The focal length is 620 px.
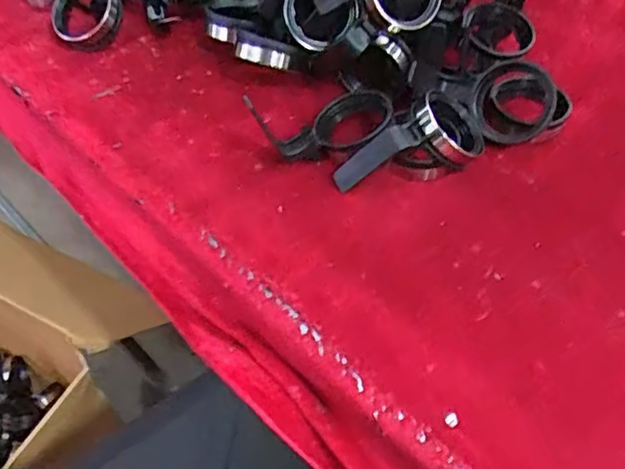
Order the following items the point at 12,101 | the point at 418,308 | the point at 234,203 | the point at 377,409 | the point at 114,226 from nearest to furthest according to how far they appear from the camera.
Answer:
the point at 377,409, the point at 418,308, the point at 234,203, the point at 114,226, the point at 12,101

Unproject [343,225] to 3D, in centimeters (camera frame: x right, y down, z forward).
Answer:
(2.4, -0.8, 49.3)

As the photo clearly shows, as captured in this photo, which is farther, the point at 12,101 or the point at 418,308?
the point at 12,101

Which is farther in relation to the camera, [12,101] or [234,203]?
[12,101]

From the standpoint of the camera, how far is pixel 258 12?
2.075 ft

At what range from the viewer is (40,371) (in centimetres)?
112.1

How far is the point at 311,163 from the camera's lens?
535mm

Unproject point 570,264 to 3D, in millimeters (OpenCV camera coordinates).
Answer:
(200, 23, 477)

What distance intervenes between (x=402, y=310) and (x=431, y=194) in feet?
0.40

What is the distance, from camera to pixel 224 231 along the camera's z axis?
0.48m

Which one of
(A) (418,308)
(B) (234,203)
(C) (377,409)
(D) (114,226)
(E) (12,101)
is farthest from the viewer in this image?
(E) (12,101)

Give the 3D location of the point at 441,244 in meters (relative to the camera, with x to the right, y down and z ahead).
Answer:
(0.101, 0.008, 0.485)

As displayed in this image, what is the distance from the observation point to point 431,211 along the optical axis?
1.661 ft

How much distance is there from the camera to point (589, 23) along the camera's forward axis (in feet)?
2.35

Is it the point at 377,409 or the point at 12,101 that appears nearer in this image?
the point at 377,409

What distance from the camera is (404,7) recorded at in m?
0.58

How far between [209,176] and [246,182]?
3.2cm

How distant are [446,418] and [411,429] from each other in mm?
26

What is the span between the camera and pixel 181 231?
1.589ft

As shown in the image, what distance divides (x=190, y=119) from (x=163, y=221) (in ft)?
0.45

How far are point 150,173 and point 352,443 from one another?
10.86 inches

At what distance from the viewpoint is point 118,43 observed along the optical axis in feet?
2.20

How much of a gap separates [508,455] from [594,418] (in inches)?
2.57
